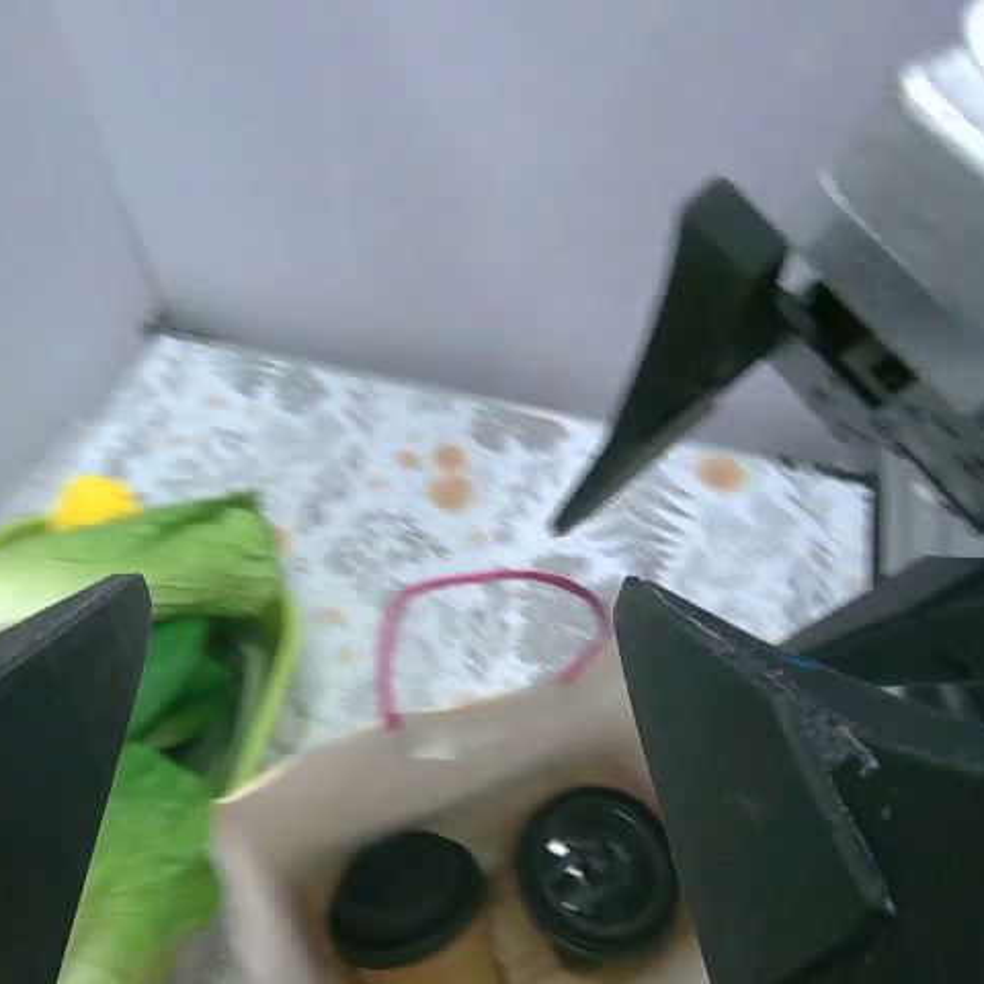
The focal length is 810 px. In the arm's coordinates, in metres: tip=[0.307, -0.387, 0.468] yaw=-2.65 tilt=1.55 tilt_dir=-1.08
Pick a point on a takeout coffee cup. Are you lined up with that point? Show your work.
Takeout coffee cup: pixel (408, 913)
Going straight down, the gripper lands at: (422, 937)
Offset right in the image ≈ -0.007 m
Offset up in the image ≈ 0.010 m
Image right, in the arm's axes = (cos(yaw), sin(yaw)) = (cos(-2.65), sin(-2.65)) = (-0.882, -0.472)
Image up, in the arm's axes = (-sin(yaw), cos(yaw)) = (0.472, -0.882)
Move = offset right × image right + offset up × image up = -0.007 × (-0.882, -0.472) + 0.010 × (0.472, -0.882) = (0.011, -0.006) m
New position = tip + move = (0.307, -0.387) + (0.011, -0.006) = (0.318, -0.393) m
Length of the move = √(0.011² + (-0.006)²) = 0.013 m
Lined up (within 0.02 m)? 0.013 < 0.02, so yes
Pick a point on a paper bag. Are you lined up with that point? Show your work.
Paper bag: pixel (468, 769)
Going straight down, the gripper lands at: (422, 937)
Offset right in the image ≈ 0.025 m
Offset up in the image ≈ 0.064 m
Image right, in the arm's axes = (cos(yaw), sin(yaw)) = (cos(-2.65), sin(-2.65)) = (-0.882, -0.472)
Image up, in the arm's axes = (-sin(yaw), cos(yaw)) = (0.472, -0.882)
Move = offset right × image right + offset up × image up = 0.025 × (-0.882, -0.472) + 0.064 × (0.472, -0.882) = (0.008, -0.068) m
New position = tip + move = (0.307, -0.387) + (0.008, -0.068) = (0.315, -0.455) m
Length of the move = √(0.008² + (-0.068)²) = 0.068 m
Lined up (within 0.02 m)? 0.068 ≥ 0.02, so no
